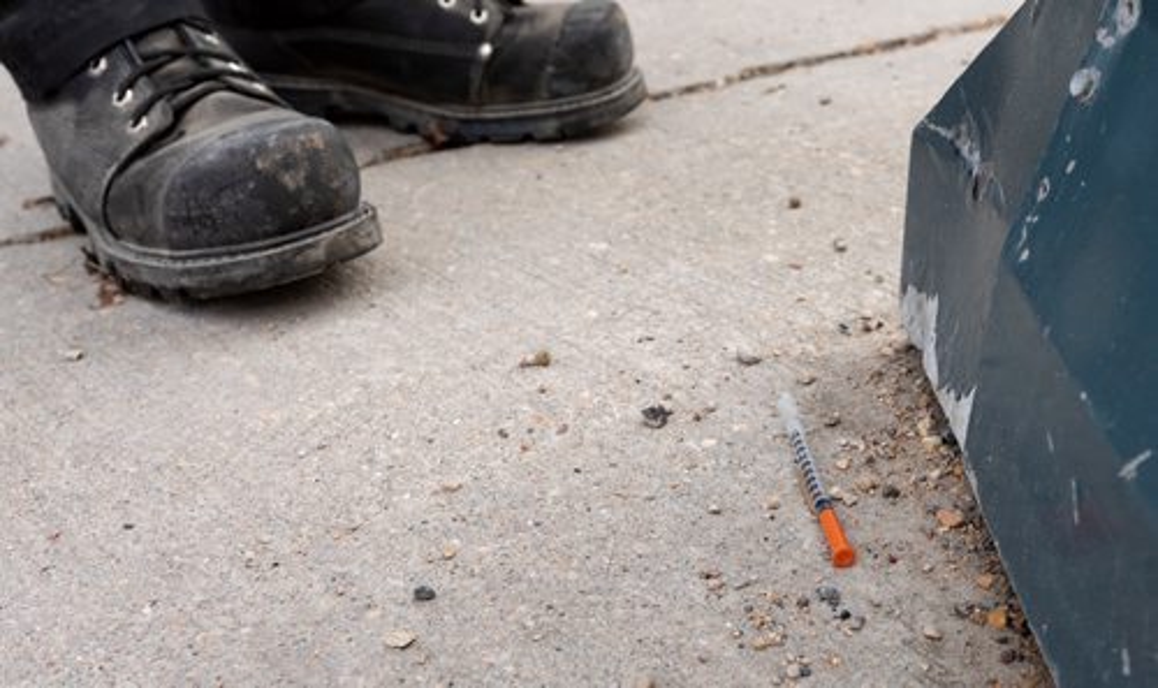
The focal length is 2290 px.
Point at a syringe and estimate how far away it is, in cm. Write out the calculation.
Position in the image: (816, 485)
Opposite edges: (781, 394), (846, 566)
Size in the image = √((846 - 781)² + (566 - 394)²) = 184 px
Actual size ≈ 7.5 cm
Distance from the camera = focal length · actual size / size in the image = 2290 · 7.5 / 184 = 93.3 cm
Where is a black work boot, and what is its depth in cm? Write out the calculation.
Position in the image: (200, 172)
Opposite edges: (33, 103), (371, 246)
Size in the image = √((371 - 33)² + (246 - 103)²) = 367 px
Actual size ≈ 18.5 cm
Distance from the camera = focal length · actual size / size in the image = 2290 · 18.5 / 367 = 115.4 cm
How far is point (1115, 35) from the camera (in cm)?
82.6
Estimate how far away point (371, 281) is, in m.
1.18
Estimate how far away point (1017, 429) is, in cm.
85.6
